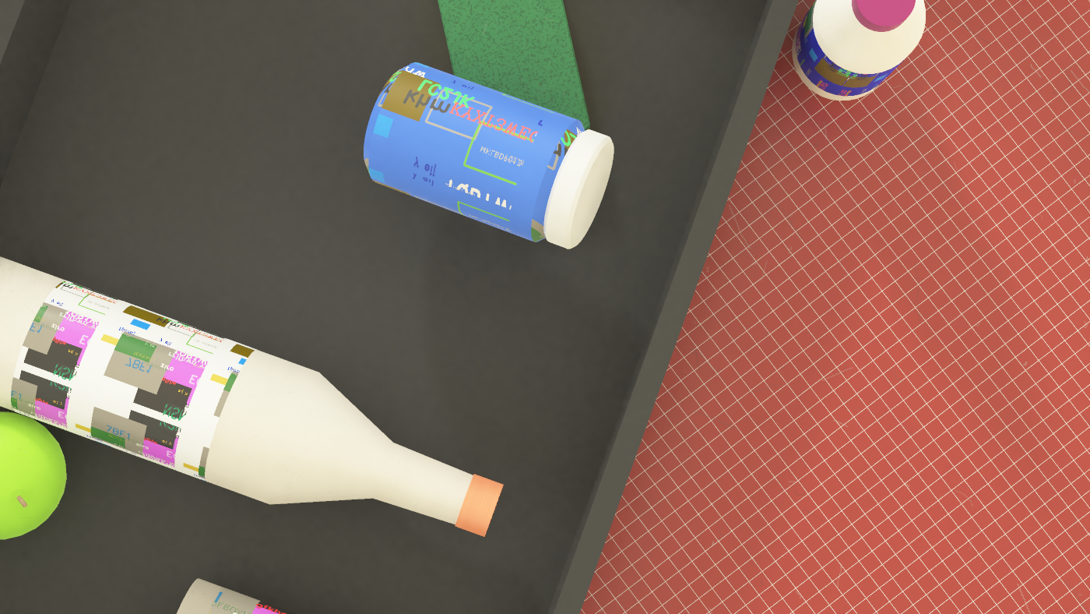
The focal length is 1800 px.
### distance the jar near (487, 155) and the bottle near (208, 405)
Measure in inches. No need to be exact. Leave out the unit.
8

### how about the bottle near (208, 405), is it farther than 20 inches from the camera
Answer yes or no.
Yes.

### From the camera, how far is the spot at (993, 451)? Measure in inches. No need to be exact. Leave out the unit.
40

